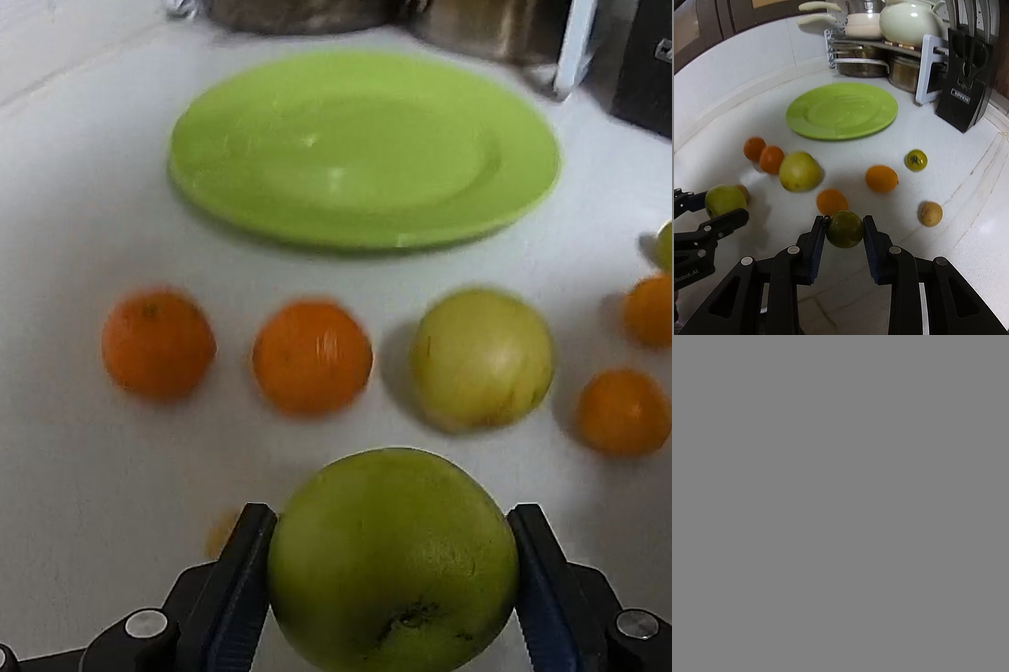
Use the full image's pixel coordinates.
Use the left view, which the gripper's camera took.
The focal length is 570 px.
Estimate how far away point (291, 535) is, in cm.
10.3
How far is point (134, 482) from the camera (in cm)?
18.2
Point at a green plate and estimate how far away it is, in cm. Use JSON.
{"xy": [365, 152], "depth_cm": 30.7}
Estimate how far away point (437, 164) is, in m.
0.303
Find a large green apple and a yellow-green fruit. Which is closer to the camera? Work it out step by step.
Large green apple: pixel (393, 568), depth ≈ 9.4 cm
Yellow-green fruit: pixel (480, 360), depth ≈ 17.3 cm
Compare the depths: 9.4 < 17.3
Answer: large green apple
